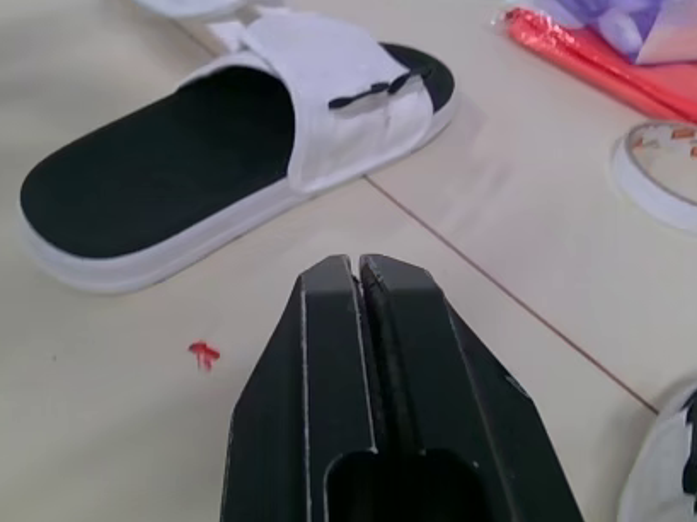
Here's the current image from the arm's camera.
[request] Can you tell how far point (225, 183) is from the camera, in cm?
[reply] 29.8cm
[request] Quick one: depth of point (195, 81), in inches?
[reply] 13.3in
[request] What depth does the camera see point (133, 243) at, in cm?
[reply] 27.0cm
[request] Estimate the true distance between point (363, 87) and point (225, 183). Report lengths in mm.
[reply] 81mm
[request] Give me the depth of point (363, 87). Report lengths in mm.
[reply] 315mm
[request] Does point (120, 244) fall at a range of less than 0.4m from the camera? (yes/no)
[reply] Yes
